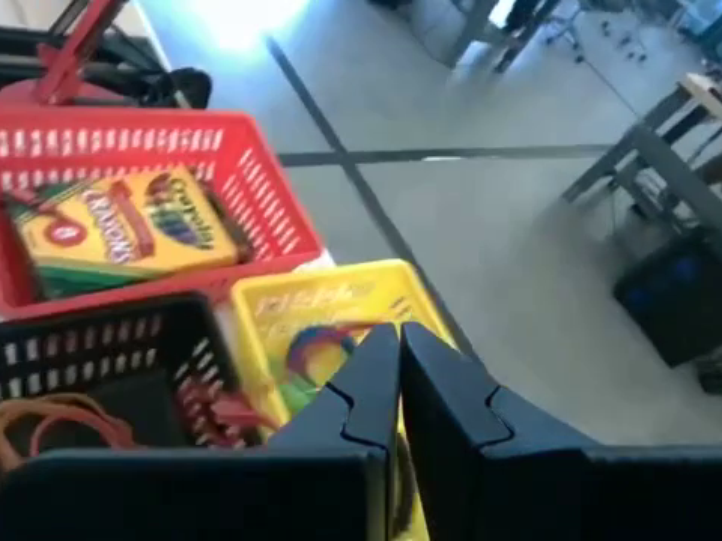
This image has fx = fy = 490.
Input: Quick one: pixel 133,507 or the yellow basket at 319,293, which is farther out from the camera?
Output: yellow basket at 319,293
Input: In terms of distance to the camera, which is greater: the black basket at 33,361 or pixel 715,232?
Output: pixel 715,232
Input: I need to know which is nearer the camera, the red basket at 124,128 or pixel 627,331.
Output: red basket at 124,128
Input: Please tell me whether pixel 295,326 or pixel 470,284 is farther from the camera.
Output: pixel 470,284
